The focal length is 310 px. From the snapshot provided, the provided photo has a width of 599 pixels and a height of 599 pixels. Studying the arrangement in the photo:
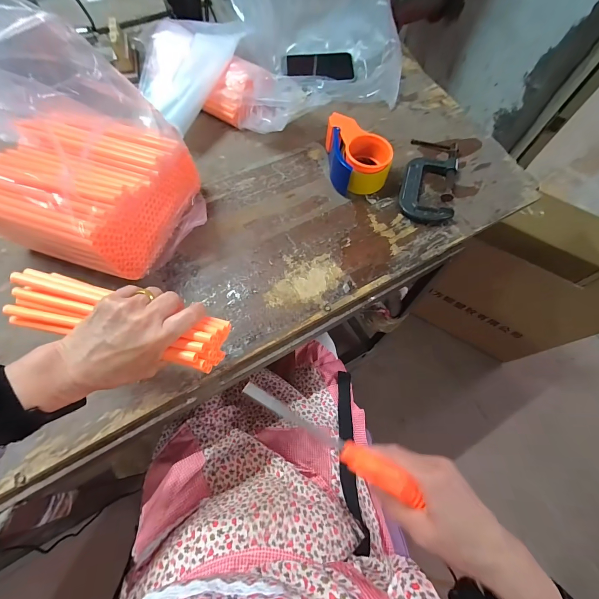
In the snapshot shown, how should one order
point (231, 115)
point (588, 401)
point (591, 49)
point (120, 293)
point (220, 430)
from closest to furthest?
1. point (120, 293)
2. point (220, 430)
3. point (231, 115)
4. point (591, 49)
5. point (588, 401)

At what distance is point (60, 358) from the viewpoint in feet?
0.850

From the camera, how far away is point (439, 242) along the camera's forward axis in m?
0.511

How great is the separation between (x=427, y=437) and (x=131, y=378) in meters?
1.114

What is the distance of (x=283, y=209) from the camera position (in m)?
0.535

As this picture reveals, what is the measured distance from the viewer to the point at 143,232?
44.1 cm

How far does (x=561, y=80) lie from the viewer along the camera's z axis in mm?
1096

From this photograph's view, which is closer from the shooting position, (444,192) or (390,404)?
(444,192)

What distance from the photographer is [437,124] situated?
2.061ft

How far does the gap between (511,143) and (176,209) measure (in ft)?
4.940

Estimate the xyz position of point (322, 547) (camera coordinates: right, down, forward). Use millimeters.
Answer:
(25, 263, 327)

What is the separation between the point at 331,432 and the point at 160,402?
0.254 meters

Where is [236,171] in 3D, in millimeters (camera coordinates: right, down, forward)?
(-115, -235, 566)

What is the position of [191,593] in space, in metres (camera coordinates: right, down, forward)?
(-0.070, 0.192, 0.201)

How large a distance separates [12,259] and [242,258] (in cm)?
35.4

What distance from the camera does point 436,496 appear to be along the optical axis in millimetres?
254

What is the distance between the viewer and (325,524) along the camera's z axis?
0.344 metres

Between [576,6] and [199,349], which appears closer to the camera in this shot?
[199,349]

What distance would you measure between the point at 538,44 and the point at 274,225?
1243 millimetres

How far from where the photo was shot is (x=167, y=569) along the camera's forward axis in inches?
12.59

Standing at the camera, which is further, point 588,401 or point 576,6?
point 588,401

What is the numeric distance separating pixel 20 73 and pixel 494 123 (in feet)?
5.202

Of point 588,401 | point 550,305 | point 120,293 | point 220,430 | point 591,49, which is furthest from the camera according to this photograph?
point 588,401
